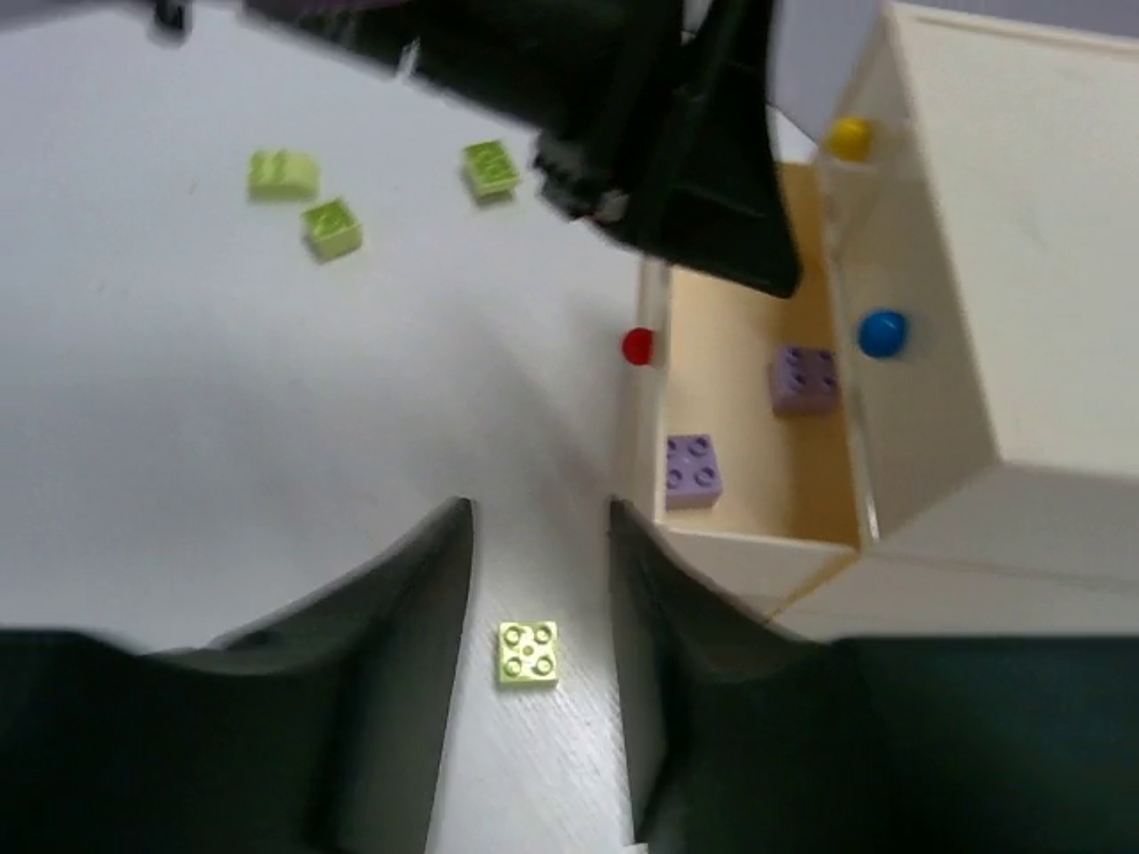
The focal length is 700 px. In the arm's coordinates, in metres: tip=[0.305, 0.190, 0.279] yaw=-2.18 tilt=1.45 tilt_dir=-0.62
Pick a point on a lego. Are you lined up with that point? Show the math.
Lego: at (527, 644)
Going straight down, the gripper lands at: (510, 726)
Offset right in the image ≈ 0.006 m
Offset up in the image ≈ 0.038 m
Image right, in the arm's axes = (cos(yaw), sin(yaw)) = (cos(-2.18), sin(-2.18)) = (-0.572, -0.820)
Image up, in the arm's axes = (-sin(yaw), cos(yaw)) = (0.820, -0.572)
Move = offset right × image right + offset up × image up = 0.006 × (-0.572, -0.820) + 0.038 × (0.820, -0.572) = (0.028, -0.027) m
New position = tip + move = (0.305, 0.190) + (0.028, -0.027) = (0.333, 0.163) m
Distance to move = √(0.028² + (-0.027)²) = 0.039 m
Lined up (within 0.02 m)? 0.039 ≥ 0.02, so no
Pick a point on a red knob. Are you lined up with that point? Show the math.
Red knob: at (638, 338)
Going straight down, the gripper lands at: (510, 726)
Offset right in the image ≈ 0.050 m
Offset up in the image ≈ 0.158 m
Image right, in the arm's axes = (cos(yaw), sin(yaw)) = (cos(-2.18), sin(-2.18)) = (-0.572, -0.820)
Image up, in the arm's axes = (-sin(yaw), cos(yaw)) = (0.820, -0.572)
Move = offset right × image right + offset up × image up = 0.050 × (-0.572, -0.820) + 0.158 × (0.820, -0.572) = (0.101, -0.131) m
New position = tip + move = (0.305, 0.190) + (0.101, -0.131) = (0.406, 0.059) m
Distance to move = √(0.101² + (-0.131)²) = 0.165 m
Lined up (within 0.02 m)? 0.165 ≥ 0.02, so no
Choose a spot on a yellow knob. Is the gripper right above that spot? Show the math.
Yellow knob: at (851, 134)
Going straight down, the gripper lands at: (510, 726)
Offset right in the image ≈ 0.135 m
Offset up in the image ≈ 0.219 m
Image right, in the arm's axes = (cos(yaw), sin(yaw)) = (cos(-2.18), sin(-2.18)) = (-0.572, -0.820)
Image up, in the arm's axes = (-sin(yaw), cos(yaw)) = (0.820, -0.572)
Move = offset right × image right + offset up × image up = 0.135 × (-0.572, -0.820) + 0.219 × (0.820, -0.572) = (0.102, -0.236) m
New position = tip + move = (0.305, 0.190) + (0.102, -0.236) = (0.407, -0.046) m
Distance to move = √(0.102² + (-0.236)²) = 0.257 m
Lined up (within 0.02 m)? 0.257 ≥ 0.02, so no
